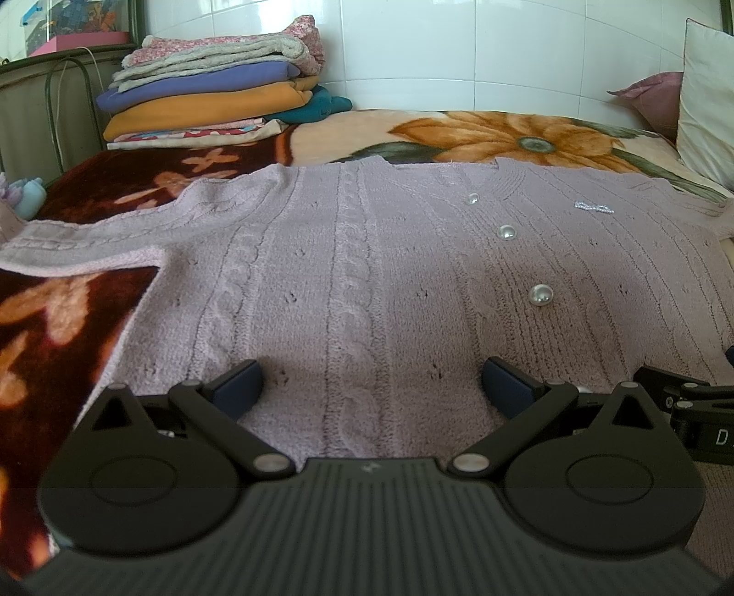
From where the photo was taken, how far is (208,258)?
22.0 centimetres

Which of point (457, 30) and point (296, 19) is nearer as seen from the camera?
point (296, 19)

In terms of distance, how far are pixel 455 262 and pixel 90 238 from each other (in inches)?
14.46

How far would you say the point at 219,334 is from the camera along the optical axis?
161mm

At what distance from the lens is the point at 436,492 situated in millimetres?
51

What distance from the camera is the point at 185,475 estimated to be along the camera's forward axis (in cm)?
5.1

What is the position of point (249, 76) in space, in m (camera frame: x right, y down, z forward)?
(-0.227, -0.381, 0.516)

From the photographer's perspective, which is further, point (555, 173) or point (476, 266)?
point (555, 173)

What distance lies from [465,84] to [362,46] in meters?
0.28

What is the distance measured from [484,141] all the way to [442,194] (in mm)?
325

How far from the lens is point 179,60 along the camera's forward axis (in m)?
0.48

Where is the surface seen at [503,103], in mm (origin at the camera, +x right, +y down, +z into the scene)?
(348, -481, 774)

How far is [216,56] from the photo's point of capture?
499 mm

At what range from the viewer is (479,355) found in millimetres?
146

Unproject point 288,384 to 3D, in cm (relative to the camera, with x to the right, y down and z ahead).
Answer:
(-3.6, 4.3, 13.9)

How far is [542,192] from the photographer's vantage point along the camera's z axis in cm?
29.1

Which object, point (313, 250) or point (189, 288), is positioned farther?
point (313, 250)

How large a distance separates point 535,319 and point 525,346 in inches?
0.72

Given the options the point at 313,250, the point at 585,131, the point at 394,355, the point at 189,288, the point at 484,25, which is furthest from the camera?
the point at 484,25

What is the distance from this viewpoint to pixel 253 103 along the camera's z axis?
0.53 m

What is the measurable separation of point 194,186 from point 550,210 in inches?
13.94

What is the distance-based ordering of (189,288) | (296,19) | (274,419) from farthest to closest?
(296,19) > (189,288) > (274,419)

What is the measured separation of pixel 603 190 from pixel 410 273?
0.881 ft
